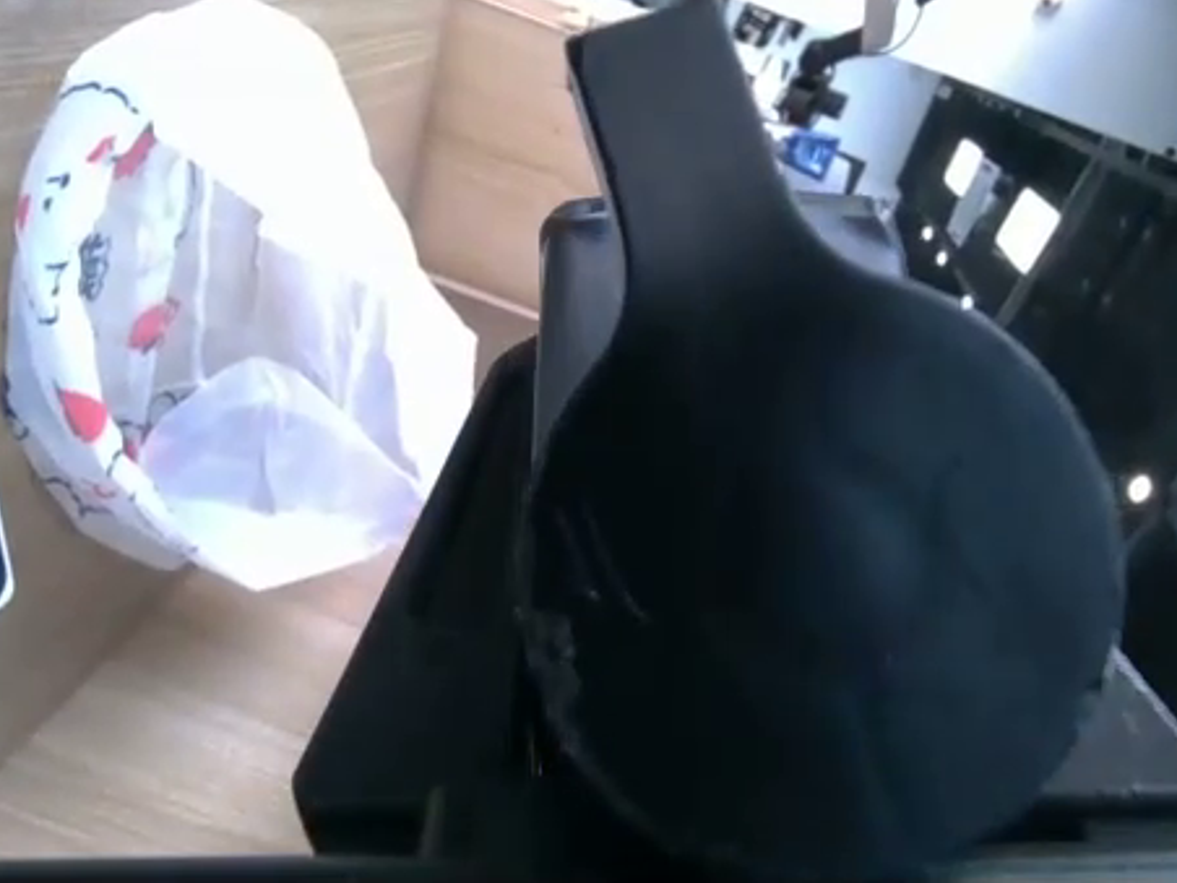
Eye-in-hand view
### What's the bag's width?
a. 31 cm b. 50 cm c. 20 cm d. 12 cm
c

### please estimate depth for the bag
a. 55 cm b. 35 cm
a

